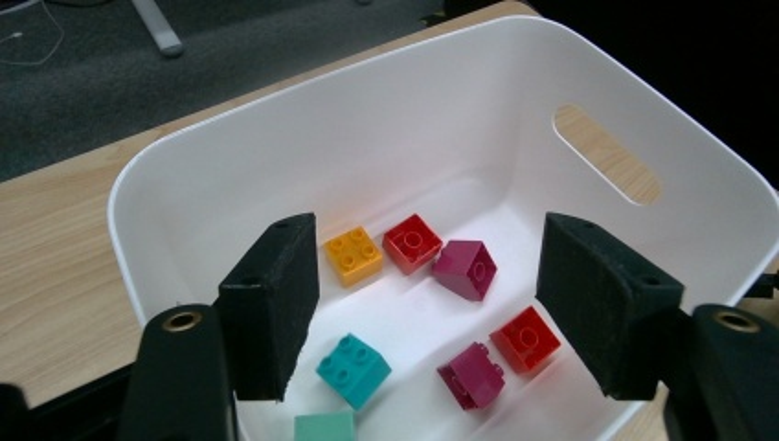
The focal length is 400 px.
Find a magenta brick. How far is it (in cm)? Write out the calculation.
Pixel: (463, 267)
Edges: (441, 251), (492, 281)
Span in the image = sqrt((492 - 441)**2 + (281 - 251)**2) = 59 px
Actual span ~ 4.3 cm
Distance from the camera = focal length * actual span / span in the image = 400 * 4.3 / 59 = 29.2 cm
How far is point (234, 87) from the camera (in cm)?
124.6
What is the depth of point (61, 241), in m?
0.29
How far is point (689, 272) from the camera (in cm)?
21.2
